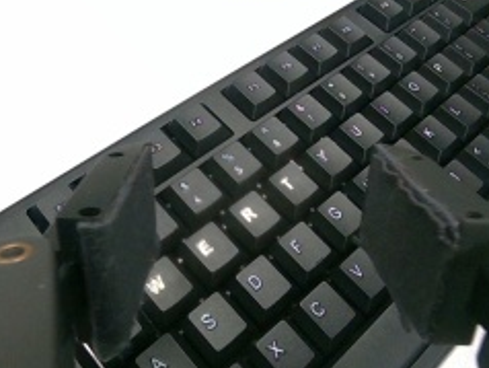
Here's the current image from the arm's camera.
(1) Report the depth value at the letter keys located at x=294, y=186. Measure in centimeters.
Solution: 15.5 cm
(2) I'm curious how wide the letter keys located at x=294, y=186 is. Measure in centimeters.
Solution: 1.6 cm
